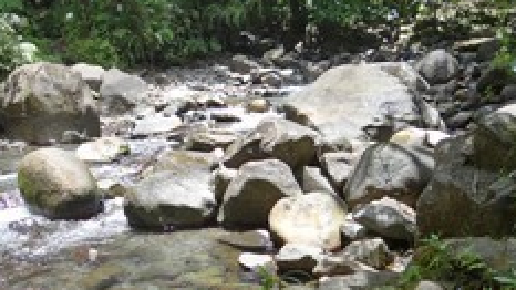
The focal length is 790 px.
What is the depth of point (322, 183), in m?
7.055
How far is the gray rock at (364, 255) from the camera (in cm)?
552.3
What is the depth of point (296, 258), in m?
5.594
